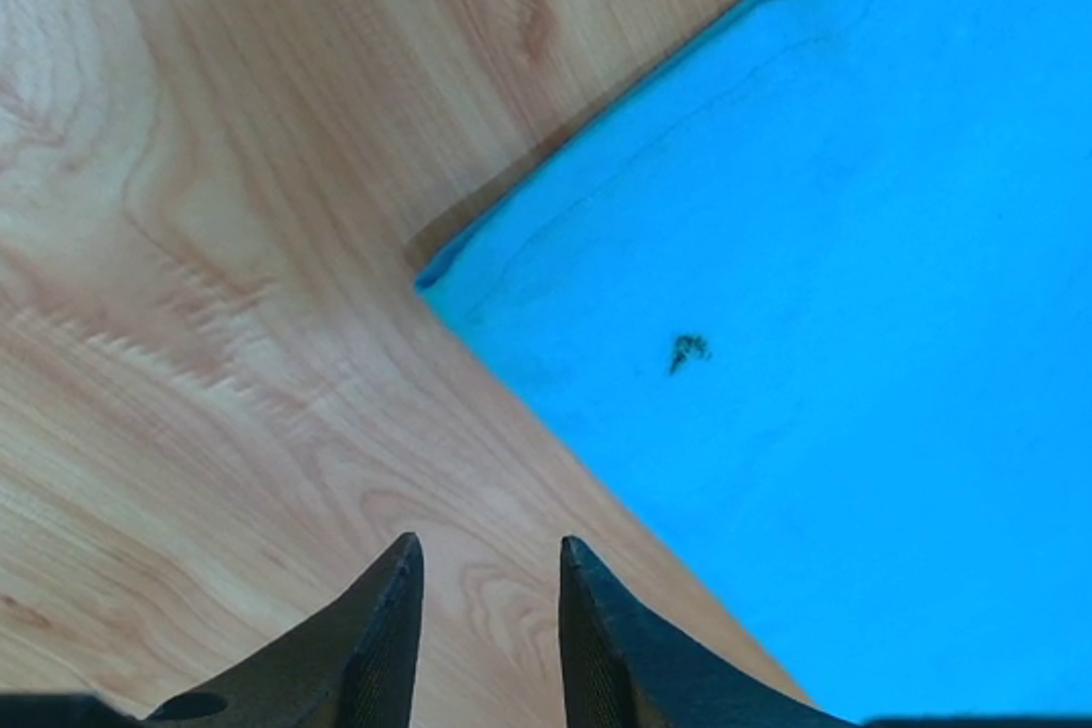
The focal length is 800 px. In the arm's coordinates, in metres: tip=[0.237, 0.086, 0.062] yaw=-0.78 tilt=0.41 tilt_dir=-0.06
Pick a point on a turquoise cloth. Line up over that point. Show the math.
Turquoise cloth: pixel (813, 294)
Where the gripper would land: (418, 409)
Offset right in the picture ≈ 0.108 m
Offset up in the picture ≈ 0.017 m
Picture right, in the arm's axes = (cos(yaw), sin(yaw)) = (cos(-0.78), sin(-0.78)) = (0.711, -0.703)
Picture up, in the arm's axes = (-sin(yaw), cos(yaw)) = (0.703, 0.711)
Move = offset right × picture right + offset up × picture up = 0.108 × (0.711, -0.703) + 0.017 × (0.703, 0.711) = (0.089, -0.064) m
Goal = tip + move = (0.237, 0.086) + (0.089, -0.064) = (0.326, 0.022) m
Distance to move = √(0.089² + (-0.064)²) = 0.110 m
Lined up already (within 0.02 m)? 0.110 ≥ 0.02, so no
